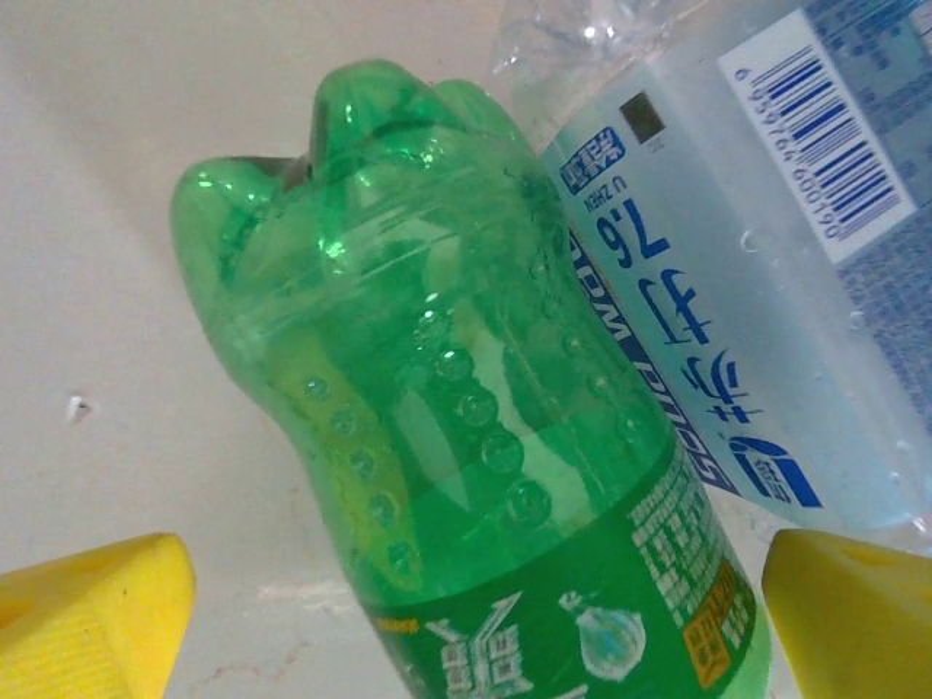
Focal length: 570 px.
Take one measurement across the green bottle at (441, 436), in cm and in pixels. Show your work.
Actual size ~ 5.1 cm
Opposite edges: (317, 499), (618, 348)
Size in the image = sqrt((618 - 317)**2 + (499 - 348)**2) = 337 px
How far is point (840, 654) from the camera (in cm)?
7.6
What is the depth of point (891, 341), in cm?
7.9
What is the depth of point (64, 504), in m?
0.123
